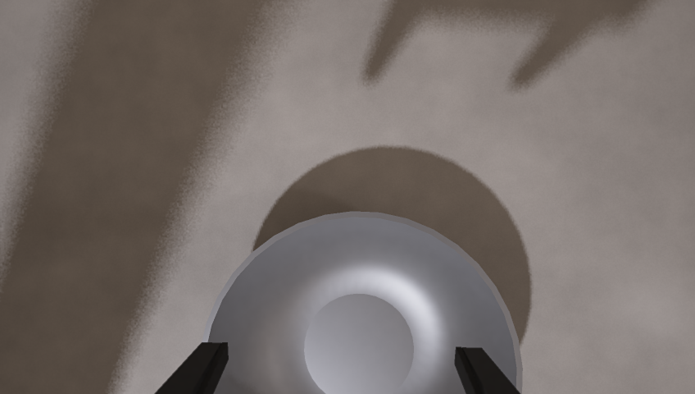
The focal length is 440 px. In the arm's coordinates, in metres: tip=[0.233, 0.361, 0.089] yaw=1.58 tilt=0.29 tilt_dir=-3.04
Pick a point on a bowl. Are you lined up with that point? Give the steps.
Bowl: pixel (358, 311)
Going straight down, the gripper lands at: (349, 287)
Offset right in the picture ≈ 0.006 m
Offset up in the picture ≈ -0.015 m
Picture right, in the arm's axes = (cos(yaw), sin(yaw)) = (cos(1.58), sin(1.58)) = (-0.009, 1.000)
Picture up, in the arm's axes = (-sin(yaw), cos(yaw)) = (-1.000, -0.009)
Move = offset right × picture right + offset up × picture up = 0.006 × (-0.009, 1.000) + (-0.015) × (-1.000, -0.009) = (0.015, 0.006) m
Goal = tip + move = (0.233, 0.361) + (0.015, 0.006) = (0.248, 0.367) m
Length of the move = √(0.015² + 0.006²) = 0.016 m
Lined up (within 0.02 m)? 0.016 < 0.02, so yes
